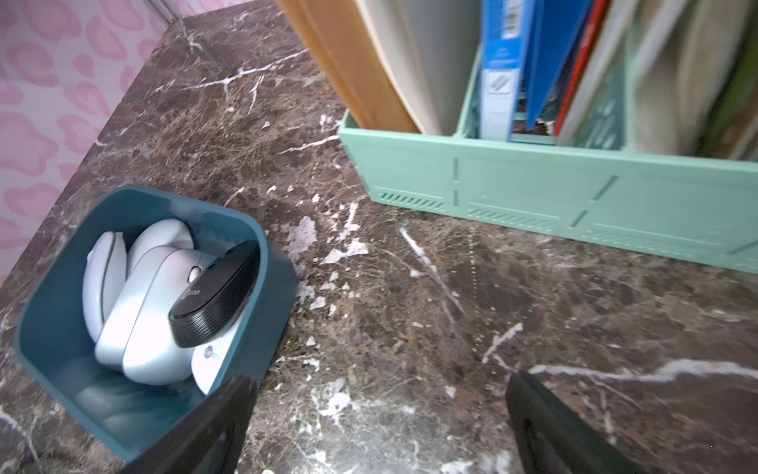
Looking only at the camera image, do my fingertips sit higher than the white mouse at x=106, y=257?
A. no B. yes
A. no

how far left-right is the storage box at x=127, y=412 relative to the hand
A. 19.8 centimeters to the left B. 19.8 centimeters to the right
A. 19.8 centimeters to the left

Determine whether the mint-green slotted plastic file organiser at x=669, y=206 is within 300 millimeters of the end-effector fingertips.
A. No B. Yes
B. Yes

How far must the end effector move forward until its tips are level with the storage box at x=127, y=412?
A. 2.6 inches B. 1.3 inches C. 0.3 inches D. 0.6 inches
A. 2.6 inches

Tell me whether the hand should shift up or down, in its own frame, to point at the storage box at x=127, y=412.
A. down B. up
A. down

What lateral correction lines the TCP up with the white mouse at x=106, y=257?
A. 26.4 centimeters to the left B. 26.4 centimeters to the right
A. 26.4 centimeters to the left

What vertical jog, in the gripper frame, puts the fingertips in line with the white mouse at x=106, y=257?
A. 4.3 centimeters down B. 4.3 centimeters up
A. 4.3 centimeters down

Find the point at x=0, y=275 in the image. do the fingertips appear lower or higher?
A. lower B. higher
A. lower

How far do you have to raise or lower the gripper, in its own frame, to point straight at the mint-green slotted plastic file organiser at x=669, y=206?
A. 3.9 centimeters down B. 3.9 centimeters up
B. 3.9 centimeters up

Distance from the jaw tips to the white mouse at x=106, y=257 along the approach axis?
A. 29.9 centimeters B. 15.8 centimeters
B. 15.8 centimeters

